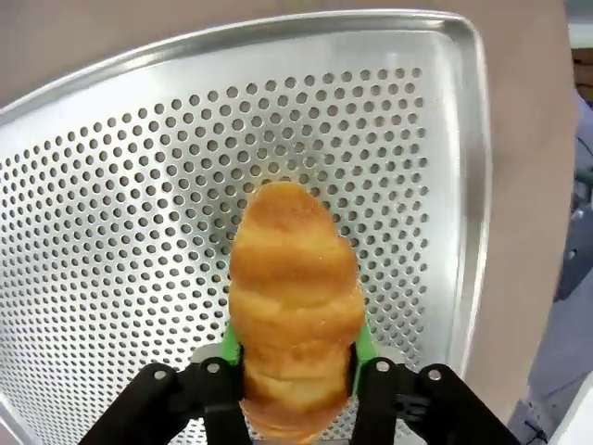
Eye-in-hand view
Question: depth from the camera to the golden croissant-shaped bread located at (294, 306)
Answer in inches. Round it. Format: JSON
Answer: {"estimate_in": 4}

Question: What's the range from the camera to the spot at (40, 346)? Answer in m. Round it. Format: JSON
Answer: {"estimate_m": 0.17}

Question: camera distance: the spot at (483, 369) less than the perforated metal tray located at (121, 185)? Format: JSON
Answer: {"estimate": false}

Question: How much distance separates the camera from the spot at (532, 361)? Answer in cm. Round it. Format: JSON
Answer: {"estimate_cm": 21}

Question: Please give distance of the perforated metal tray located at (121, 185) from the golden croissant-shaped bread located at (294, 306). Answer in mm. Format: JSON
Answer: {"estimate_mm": 100}

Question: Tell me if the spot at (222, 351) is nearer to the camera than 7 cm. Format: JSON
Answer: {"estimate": false}

